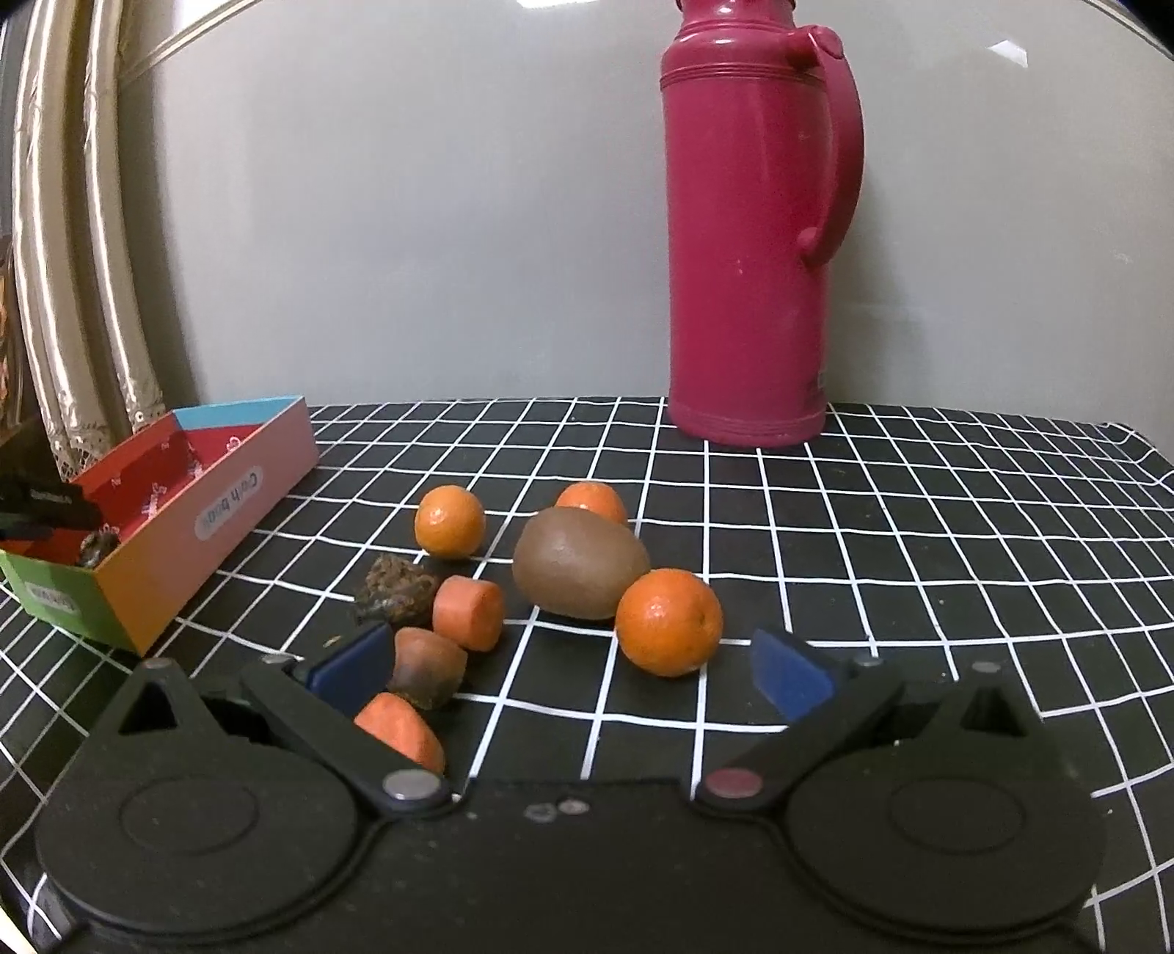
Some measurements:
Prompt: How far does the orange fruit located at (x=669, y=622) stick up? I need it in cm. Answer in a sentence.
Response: The orange fruit located at (x=669, y=622) stands 4 cm high.

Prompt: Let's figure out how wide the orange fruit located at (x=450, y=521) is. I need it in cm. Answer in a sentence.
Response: The estimated width of the orange fruit located at (x=450, y=521) is 4 cm.

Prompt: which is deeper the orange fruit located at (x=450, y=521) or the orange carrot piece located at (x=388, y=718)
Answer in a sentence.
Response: Comparing how far the orange fruit located at (x=450, y=521) and the orange carrot piece located at (x=388, y=718) are from the camera, the farther is the orange fruit.

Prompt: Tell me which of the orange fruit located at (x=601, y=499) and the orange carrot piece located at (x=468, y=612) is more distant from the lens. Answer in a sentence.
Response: Comparing how far the orange fruit located at (x=601, y=499) and the orange carrot piece located at (x=468, y=612) are from the camera, the farther is the orange fruit.

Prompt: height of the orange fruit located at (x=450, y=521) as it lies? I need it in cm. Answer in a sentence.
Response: The orange fruit located at (x=450, y=521) rises 4 cm from the table.

